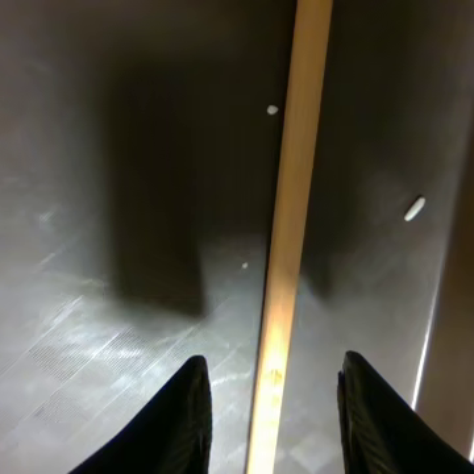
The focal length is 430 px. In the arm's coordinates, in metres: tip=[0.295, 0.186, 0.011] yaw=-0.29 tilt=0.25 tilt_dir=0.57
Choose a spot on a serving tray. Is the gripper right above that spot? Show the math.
Serving tray: pixel (9, 198)
Spot straight below the gripper: (254, 346)
Error right in the image: about -0.055 m
Error up in the image: about 0.041 m
Image right, in the arm's axes = (cos(yaw), sin(yaw)) = (cos(-0.29), sin(-0.29)) = (0.958, -0.286)
Image up, in the arm's axes = (-sin(yaw), cos(yaw)) = (0.286, 0.958)
Move = error right * image right + error up * image up = -0.055 * (0.958, -0.286) + 0.041 * (0.286, 0.958) = (-0.041, 0.055) m
Target = tip + move = (0.295, 0.186) + (-0.041, 0.055) = (0.254, 0.241) m
Length of the move = sqrt((-0.041)^2 + 0.055^2) = 0.069 m
Lined up (within 0.02 m)? 0.069 >= 0.02, so no
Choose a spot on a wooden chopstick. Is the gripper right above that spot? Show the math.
Wooden chopstick: pixel (291, 198)
Spot straight below the gripper: (254, 346)
Error right in the image: about 0.009 m
Error up in the image: about 0.040 m
Image right, in the arm's axes = (cos(yaw), sin(yaw)) = (cos(-0.29), sin(-0.29)) = (0.958, -0.286)
Image up, in the arm's axes = (-sin(yaw), cos(yaw)) = (0.286, 0.958)
Move = error right * image right + error up * image up = 0.009 * (0.958, -0.286) + 0.040 * (0.286, 0.958) = (0.020, 0.036) m
Target = tip + move = (0.295, 0.186) + (0.020, 0.036) = (0.315, 0.222) m
Length of the move = sqrt(0.020^2 + 0.036^2) = 0.041 m
Lined up (within 0.02 m)? 0.041 >= 0.02, so no
